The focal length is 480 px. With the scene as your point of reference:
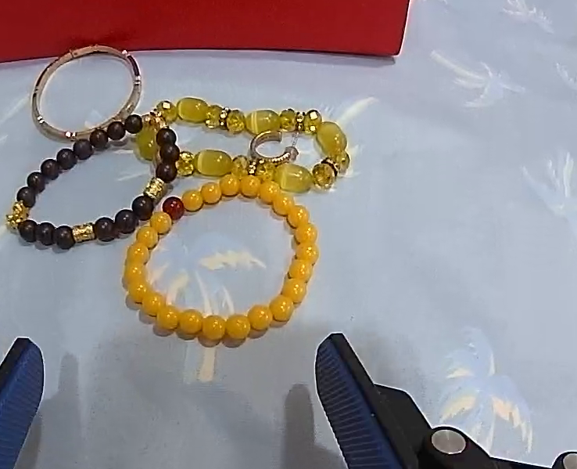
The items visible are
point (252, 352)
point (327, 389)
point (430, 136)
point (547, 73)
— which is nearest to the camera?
point (327, 389)

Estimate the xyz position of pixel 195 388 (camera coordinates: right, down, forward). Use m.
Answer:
(-0.026, 0.045, 0.134)

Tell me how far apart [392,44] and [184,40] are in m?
0.102

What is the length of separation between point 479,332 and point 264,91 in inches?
5.25

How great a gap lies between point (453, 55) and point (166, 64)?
0.149 m

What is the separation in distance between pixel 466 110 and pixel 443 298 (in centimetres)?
9.9

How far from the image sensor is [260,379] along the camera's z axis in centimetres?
13.7

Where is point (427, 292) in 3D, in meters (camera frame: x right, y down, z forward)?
(0.047, 0.019, 0.156)

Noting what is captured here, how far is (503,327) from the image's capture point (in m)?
0.149

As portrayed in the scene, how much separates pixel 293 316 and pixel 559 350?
0.094m

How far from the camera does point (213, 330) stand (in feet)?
0.462

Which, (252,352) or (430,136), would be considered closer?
(252,352)

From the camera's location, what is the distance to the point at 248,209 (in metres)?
0.172

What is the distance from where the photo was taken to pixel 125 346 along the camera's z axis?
5.54 inches

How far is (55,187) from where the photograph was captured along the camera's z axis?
17.6cm

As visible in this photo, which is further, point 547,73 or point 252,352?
point 547,73

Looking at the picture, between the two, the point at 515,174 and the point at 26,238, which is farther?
the point at 515,174

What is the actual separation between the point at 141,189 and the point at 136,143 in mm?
26

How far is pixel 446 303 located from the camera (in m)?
0.153

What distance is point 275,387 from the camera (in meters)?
0.136

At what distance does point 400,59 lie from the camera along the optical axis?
0.230 metres

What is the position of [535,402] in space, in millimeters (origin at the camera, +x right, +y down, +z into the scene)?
(82, 52, 135)

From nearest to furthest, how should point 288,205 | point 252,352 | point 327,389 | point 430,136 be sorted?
point 327,389, point 252,352, point 288,205, point 430,136
